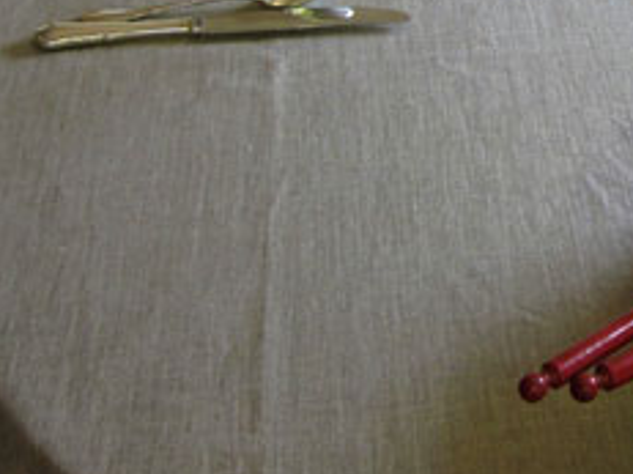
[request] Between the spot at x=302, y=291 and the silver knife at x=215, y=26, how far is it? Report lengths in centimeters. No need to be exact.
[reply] Straight line: 25 cm.
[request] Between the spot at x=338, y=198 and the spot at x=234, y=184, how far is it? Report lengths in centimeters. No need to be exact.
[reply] Straight line: 6 cm.
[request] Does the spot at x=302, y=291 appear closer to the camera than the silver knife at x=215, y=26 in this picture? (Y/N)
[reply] Y
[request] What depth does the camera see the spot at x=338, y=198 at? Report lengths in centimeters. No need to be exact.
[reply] Roughly 108 cm.
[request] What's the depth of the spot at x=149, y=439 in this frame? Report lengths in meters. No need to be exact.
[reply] Looks like 0.96 m.
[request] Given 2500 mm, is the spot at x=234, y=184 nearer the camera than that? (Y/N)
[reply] Y
